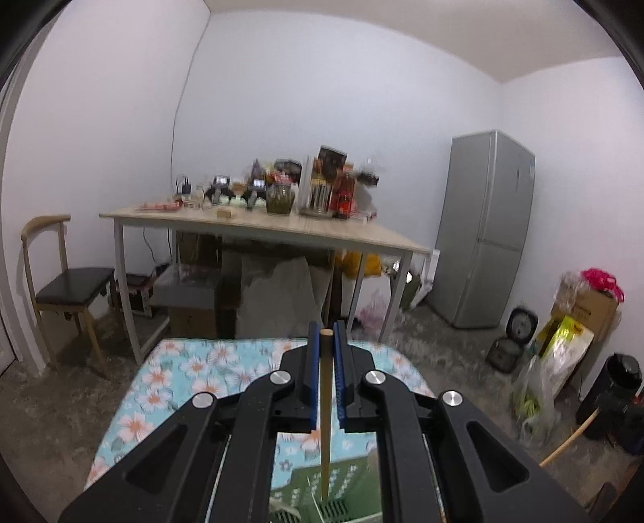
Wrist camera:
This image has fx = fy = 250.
Depth to the spot at pixel (x=452, y=169), please. Give it in meters.
About 1.89 m.
Need the farther of the spot at pixel (x=113, y=276) and the spot at pixel (x=291, y=91) from the camera.
The spot at pixel (x=291, y=91) is deeper.
At what distance from the camera does the spot at pixel (x=466, y=351) appear? Give it in meters.
It's 1.48 m away.
How far is the spot at pixel (x=198, y=85) from me, looking through this camera? Give it in meters.
1.53 m from the camera.
Is the spot at pixel (x=215, y=250) at less than 0.9 m from the camera?
No.
I want to know how far the spot at pixel (x=503, y=427) is from the spot at pixel (x=198, y=85). Give it in meters.
Roughly 3.23 m in a straight line.
